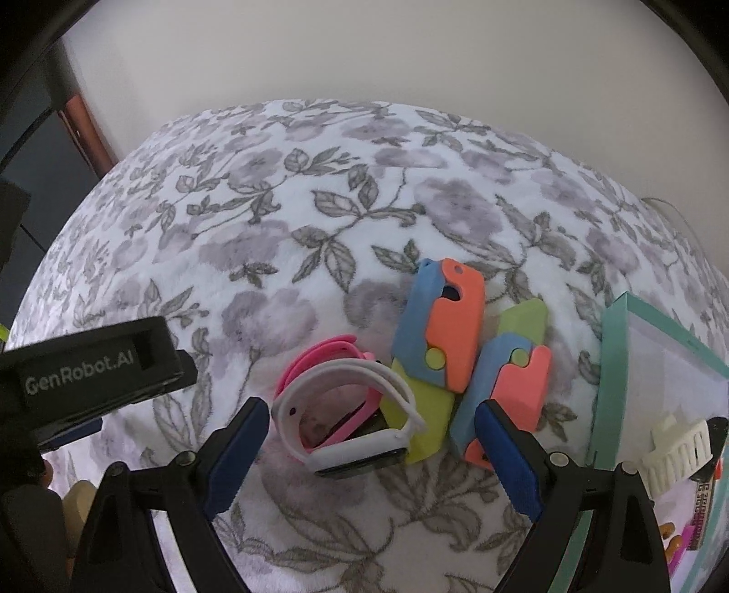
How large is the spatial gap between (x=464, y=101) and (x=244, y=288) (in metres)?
0.35

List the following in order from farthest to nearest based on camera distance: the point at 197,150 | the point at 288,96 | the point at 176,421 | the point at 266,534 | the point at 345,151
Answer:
1. the point at 288,96
2. the point at 197,150
3. the point at 345,151
4. the point at 176,421
5. the point at 266,534

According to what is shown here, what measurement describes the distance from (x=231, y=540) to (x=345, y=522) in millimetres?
68

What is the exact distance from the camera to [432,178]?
21.1 centimetres

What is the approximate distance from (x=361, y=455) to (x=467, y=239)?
15.5 cm

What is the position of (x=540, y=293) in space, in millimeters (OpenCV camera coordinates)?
(113, -18, 159)

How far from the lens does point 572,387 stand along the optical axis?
5.21 inches

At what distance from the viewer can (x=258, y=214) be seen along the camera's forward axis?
0.672 feet

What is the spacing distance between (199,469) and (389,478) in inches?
3.55

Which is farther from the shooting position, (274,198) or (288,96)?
(288,96)

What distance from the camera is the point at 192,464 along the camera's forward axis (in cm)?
6.3

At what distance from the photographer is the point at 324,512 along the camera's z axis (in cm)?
11.4

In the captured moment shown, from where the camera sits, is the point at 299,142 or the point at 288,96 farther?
the point at 288,96

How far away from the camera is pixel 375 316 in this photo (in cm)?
16.0

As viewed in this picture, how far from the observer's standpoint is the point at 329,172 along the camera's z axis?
0.22 m

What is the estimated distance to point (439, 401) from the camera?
122 mm

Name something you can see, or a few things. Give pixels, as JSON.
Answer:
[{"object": "plain pale wall", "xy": [364, 49]}]

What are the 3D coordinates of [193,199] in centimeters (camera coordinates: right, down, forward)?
(-18.1, -12.5, 22.9)
